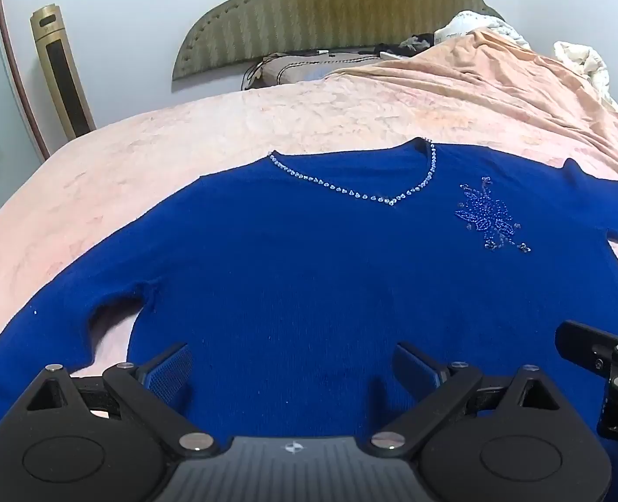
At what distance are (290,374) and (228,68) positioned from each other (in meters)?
1.471

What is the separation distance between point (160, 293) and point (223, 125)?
0.368 metres

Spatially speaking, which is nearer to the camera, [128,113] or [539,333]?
[539,333]

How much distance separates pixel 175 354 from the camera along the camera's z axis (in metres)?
0.109

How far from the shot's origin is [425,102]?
0.512 metres

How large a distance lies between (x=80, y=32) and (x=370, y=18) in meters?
1.349

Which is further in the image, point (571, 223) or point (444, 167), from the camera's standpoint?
point (444, 167)

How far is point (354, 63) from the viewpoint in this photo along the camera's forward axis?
1056mm

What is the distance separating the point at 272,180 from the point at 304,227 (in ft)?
0.295

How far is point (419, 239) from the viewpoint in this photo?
249mm

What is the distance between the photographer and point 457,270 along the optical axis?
220mm

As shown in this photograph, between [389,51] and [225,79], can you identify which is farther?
[225,79]

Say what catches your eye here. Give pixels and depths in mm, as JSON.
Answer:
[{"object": "blue sweater", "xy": [297, 261], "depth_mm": 240}, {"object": "bed", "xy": [253, 112], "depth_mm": 538}]

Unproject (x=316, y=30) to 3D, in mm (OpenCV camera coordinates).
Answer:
(49, -1027, 1263)

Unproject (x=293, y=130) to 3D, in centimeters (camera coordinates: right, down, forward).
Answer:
(-2.2, -17.5, 44.8)

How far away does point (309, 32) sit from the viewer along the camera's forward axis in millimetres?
1262

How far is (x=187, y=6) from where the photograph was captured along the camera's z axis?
3.402 ft

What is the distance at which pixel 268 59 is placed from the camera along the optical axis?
4.055ft
